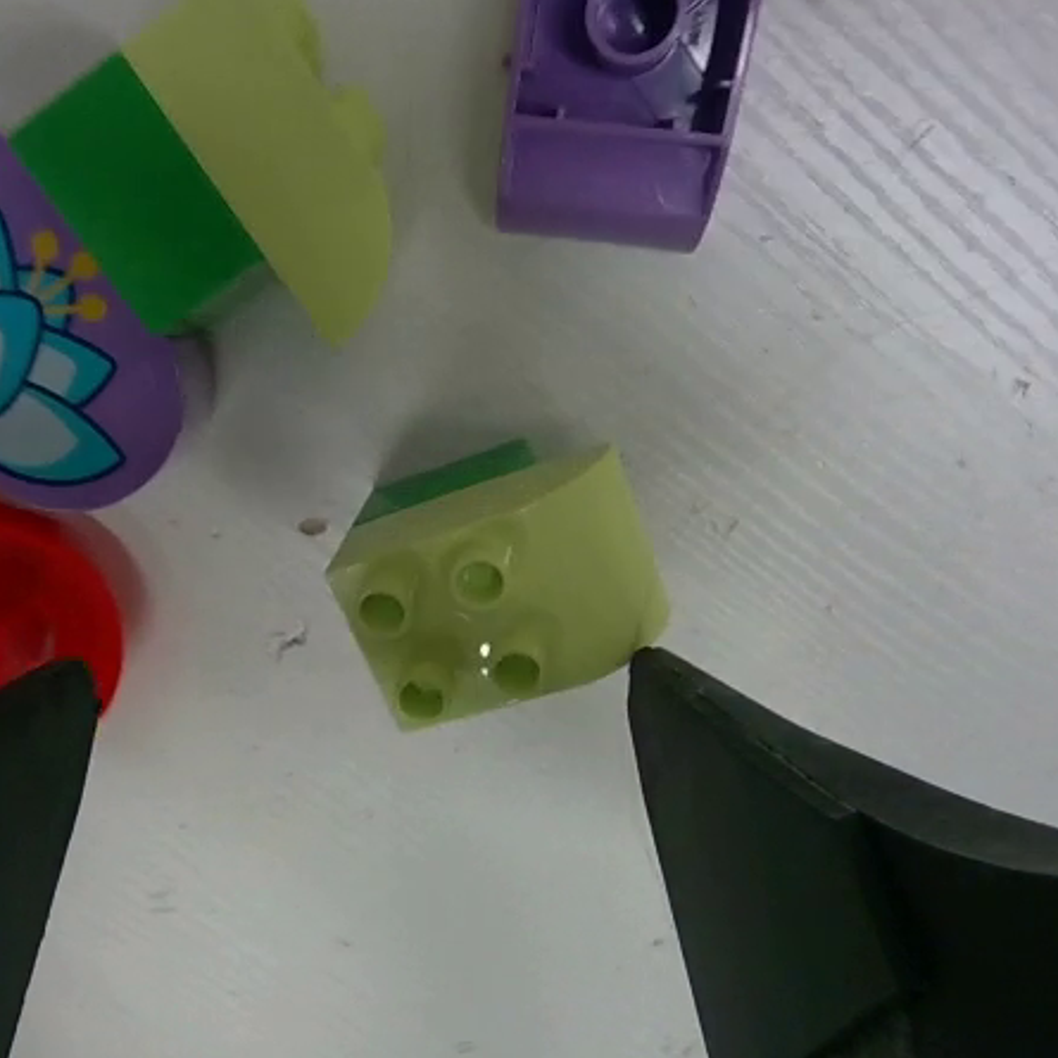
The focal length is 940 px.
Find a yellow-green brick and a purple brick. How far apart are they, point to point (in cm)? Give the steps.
Yellow-green brick: pixel (495, 583), depth: about 14.2 cm
Purple brick: pixel (626, 96), depth: about 12.9 cm
Difference in the image plane: about 7.0 cm
Depth difference = 14.2 - 12.9 = 1.3 cm
Distance = sqrt(difference in the image plane^2 + depth difference^2) = sqrt(7.0^2 + 1.3^2) = 7.1 cm
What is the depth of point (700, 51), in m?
0.12
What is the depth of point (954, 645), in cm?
17.4
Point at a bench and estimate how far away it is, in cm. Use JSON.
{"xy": [911, 405], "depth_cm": 15.8}
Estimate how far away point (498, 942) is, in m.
0.22
